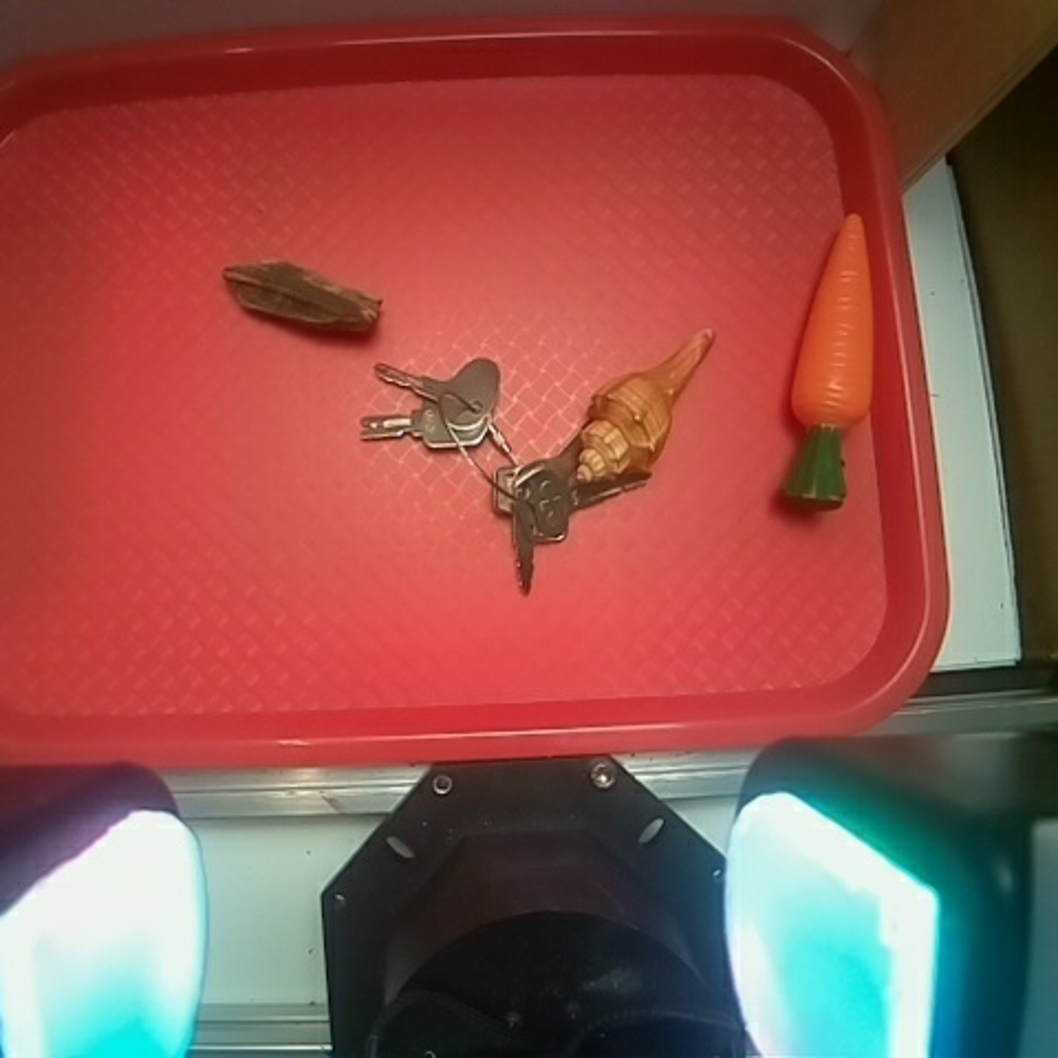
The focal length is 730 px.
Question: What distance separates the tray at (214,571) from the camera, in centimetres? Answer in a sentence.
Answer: The tray at (214,571) appears at a camera distance of 29.9 centimetres.

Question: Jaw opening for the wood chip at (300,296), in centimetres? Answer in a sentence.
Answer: A grasp on the wood chip at (300,296) requires a jaw opening of about 2.4 centimetres.

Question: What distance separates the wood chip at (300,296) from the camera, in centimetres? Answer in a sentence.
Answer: The range from the camera to the wood chip at (300,296) is 29.3 centimetres.

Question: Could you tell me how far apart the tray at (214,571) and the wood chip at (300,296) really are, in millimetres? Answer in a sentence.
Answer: distance from the tray at (214,571) to the wood chip at (300,296) is roughly 118 millimetres

